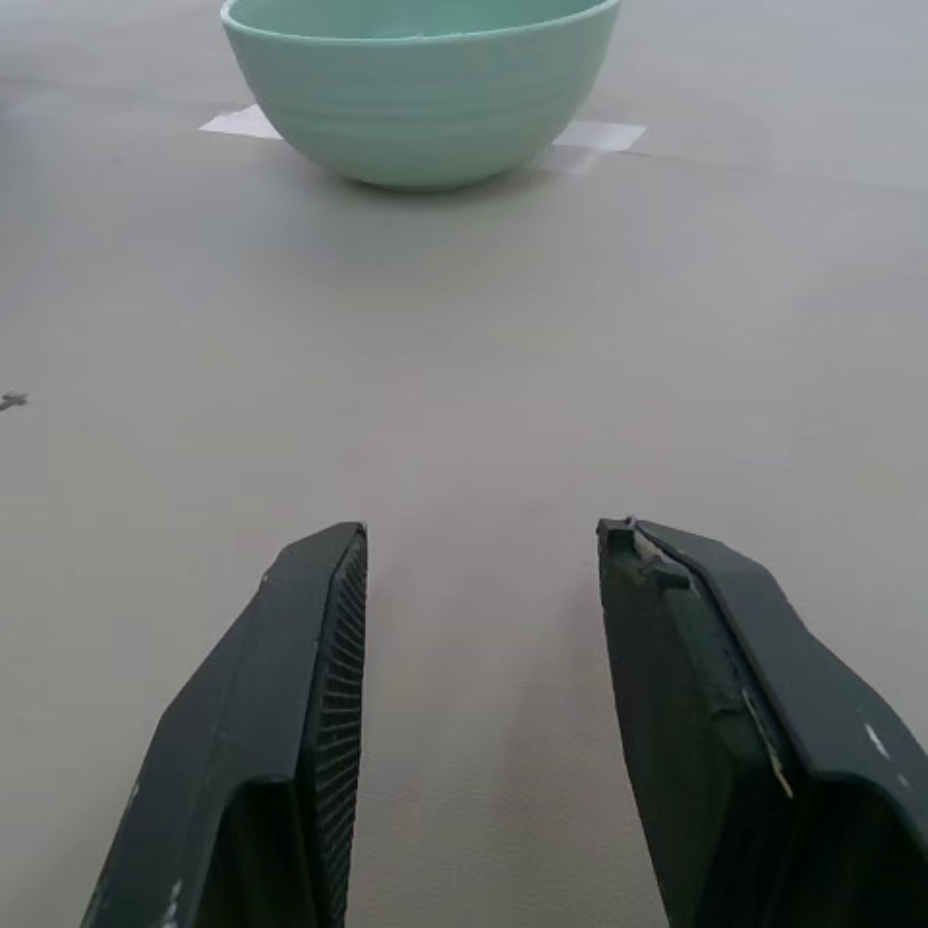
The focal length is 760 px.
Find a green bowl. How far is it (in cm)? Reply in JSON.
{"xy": [414, 95], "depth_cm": 21.3}
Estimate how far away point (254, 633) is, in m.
0.07
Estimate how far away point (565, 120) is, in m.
0.24
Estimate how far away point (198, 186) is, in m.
0.28
